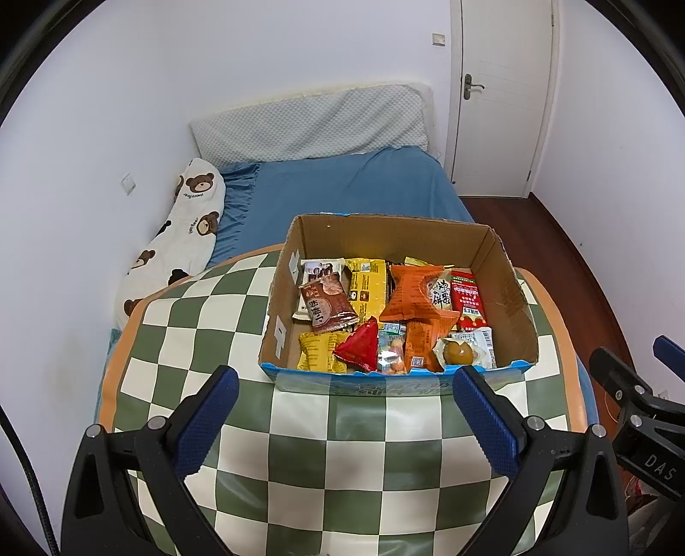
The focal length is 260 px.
<question>I want to know how far the point at (x=228, y=278) is from the camera.</question>
<answer>It's roughly 47.5cm from the lens.</answer>
<question>Please determine how far apart the point at (x=278, y=272) and the checked cloth at (x=300, y=471) are.</question>
<answer>The distance is about 27.1cm.</answer>
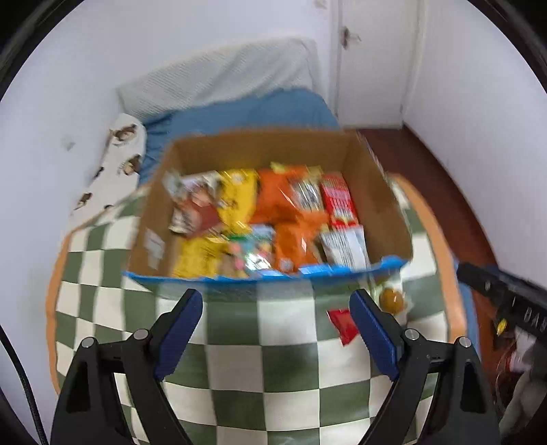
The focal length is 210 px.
<question>I want to know how far the box at (x=376, y=192) is from the camera.</question>
<answer>It's roughly 28.9cm from the lens.</answer>
<question>Please determine how far apart the point at (x=388, y=84) and the bed at (x=260, y=110) are.</question>
<answer>The distance is about 128.0cm.</answer>
